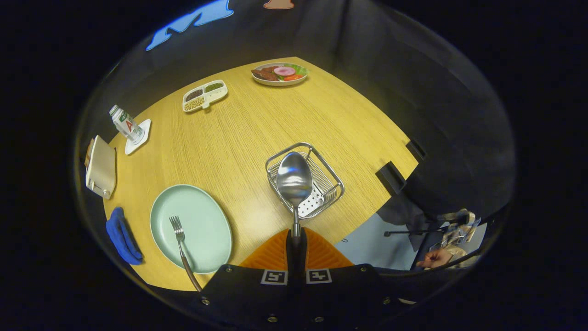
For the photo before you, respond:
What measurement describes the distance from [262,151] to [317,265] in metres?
0.268

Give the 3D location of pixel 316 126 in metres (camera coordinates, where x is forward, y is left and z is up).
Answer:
(0.353, -0.046, 0.118)

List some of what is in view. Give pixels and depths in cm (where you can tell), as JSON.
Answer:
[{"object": "fork", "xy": [179, 238]}, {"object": "spoon", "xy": [294, 180]}, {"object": "wire holder", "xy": [330, 177]}, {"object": "divided tray", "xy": [205, 95], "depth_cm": 35.6}, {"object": "pale green plate", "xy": [202, 220], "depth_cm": 21.2}]

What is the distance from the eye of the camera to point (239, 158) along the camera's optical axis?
287 mm

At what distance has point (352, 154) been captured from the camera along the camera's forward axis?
32.5cm

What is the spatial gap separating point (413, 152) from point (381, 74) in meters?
0.345

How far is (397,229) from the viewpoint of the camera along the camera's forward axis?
1103 mm

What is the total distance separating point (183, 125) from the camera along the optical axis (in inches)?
12.16

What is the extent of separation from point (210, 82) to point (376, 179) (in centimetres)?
66.2

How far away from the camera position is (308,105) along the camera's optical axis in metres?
0.394

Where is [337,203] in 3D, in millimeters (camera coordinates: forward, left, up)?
(270, -76, -77)

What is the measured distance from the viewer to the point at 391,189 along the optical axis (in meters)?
0.282

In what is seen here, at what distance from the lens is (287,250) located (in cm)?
9.8

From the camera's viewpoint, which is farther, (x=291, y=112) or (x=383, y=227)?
(x=383, y=227)

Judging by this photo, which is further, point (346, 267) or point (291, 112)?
point (291, 112)

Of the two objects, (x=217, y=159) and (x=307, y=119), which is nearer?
(x=217, y=159)

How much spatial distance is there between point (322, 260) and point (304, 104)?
424mm

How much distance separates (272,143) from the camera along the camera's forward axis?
1.030ft
